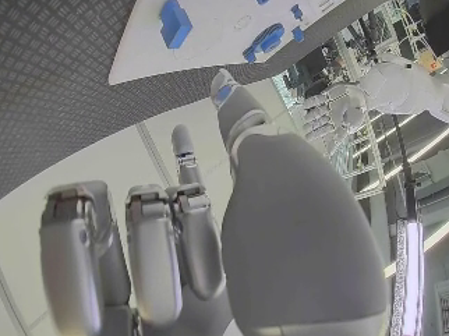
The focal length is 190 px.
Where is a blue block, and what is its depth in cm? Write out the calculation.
Pixel: (176, 21)
Edge pixels: (176, 0), (176, 48)
Apparent span = 48 - 0 = 48 px
Actual span ~ 3.0 cm
Depth = focal length * actual span / apparent span = 190 * 3.0 / 48 = 11.9 cm
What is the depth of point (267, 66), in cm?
52.1
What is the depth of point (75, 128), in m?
0.179
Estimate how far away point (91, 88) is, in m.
0.147
